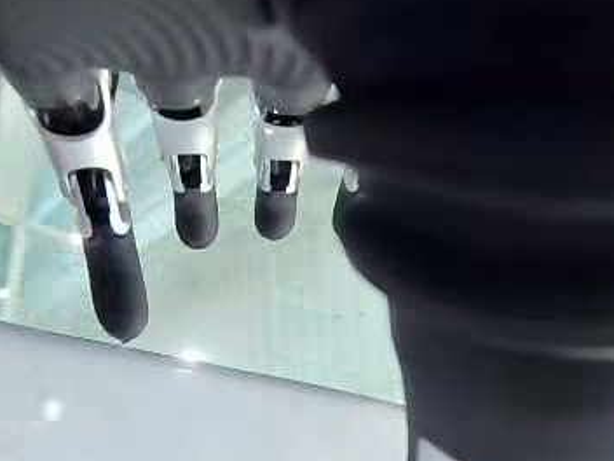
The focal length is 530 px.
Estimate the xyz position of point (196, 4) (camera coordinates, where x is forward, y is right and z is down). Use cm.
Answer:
(7.1, -1.5, -2.9)

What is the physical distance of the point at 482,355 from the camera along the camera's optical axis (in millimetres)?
61

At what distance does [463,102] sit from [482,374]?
0.031 meters

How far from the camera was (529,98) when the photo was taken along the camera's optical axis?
0.164 ft

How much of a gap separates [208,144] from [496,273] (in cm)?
12.6

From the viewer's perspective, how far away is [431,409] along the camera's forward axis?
68 mm

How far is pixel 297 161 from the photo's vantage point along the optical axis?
0.519ft

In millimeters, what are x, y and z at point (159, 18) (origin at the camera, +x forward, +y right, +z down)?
(75, -21, -29)

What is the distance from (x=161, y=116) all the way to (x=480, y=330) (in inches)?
4.62

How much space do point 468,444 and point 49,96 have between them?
9.9 centimetres

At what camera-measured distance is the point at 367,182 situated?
0.066 m

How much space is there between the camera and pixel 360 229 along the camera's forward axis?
2.68 inches

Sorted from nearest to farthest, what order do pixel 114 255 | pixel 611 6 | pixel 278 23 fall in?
pixel 611 6 < pixel 278 23 < pixel 114 255

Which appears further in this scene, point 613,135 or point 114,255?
point 114,255

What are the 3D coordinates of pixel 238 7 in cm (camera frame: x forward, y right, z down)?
(6.9, -0.9, -2.7)

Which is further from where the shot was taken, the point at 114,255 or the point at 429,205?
the point at 114,255

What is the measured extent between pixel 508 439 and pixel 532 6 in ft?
0.150

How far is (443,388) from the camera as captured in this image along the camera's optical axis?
6.5 centimetres

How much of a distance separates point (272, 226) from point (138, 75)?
4.01 inches

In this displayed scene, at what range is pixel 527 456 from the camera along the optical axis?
0.062 metres

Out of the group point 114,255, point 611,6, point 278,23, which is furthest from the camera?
point 114,255

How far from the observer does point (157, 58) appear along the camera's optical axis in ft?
0.279

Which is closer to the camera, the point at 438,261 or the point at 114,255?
the point at 438,261
